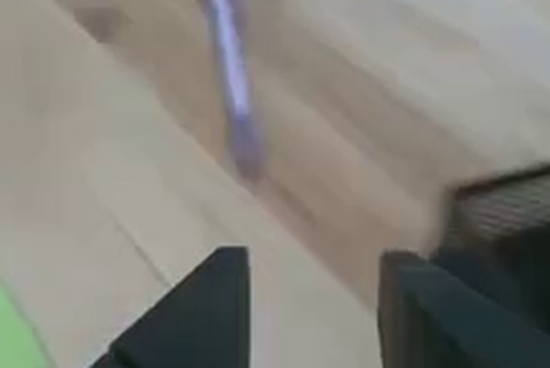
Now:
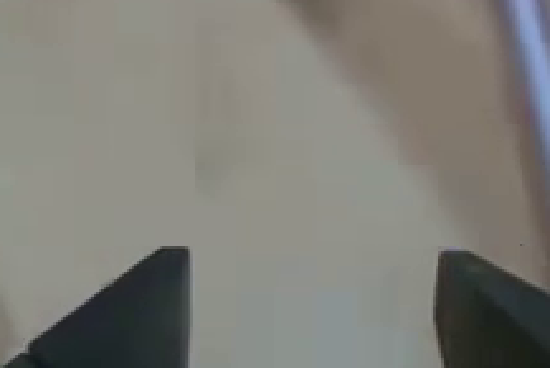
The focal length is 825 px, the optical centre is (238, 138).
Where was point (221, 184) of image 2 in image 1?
[43, 112]
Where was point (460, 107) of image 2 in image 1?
[184, 64]
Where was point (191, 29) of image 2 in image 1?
[29, 47]
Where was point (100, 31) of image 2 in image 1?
out of view
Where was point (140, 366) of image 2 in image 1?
on the gripper
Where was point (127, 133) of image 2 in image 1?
out of view
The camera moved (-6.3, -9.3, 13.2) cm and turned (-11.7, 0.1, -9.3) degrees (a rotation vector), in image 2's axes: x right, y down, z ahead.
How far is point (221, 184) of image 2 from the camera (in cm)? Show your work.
Same point in image 1: (43, 112)
Lens distortion: small
With the camera's turn undone = (43, 112) rotated by (11.7, -0.1, 9.3) degrees = (56, -92)
Parallax in y = -92 - 184 = -276 px
Pixels from centre = -92 - 138 = -230 px
Depth = (focal length · move down - pixels from centre · move ahead) / parallax = (825 · (-9.3) - (-230) · 13.2) / (-276) = (-7672.5 - (-3036)) / (-276) = -4636.5 / (-276) = 16.8 cm
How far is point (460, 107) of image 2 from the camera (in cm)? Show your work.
Same point in image 1: (184, 64)
Lens distortion: small
With the camera's turn undone = (184, 64) rotated by (11.7, -0.1, 9.3) degrees = (208, -119)
Parallax in x = 208 - 460 = -252 px
Pixels from centre = 208 - 238 = -30 px
Depth = (focal length · move right - pixels from centre · move ahead) / parallax = (825 · (-6.3) - (-30) · 13.2) / (-252) = (-5197.5 - (-396)) / (-252) = -4801.5 / (-252) = 19.1 cm
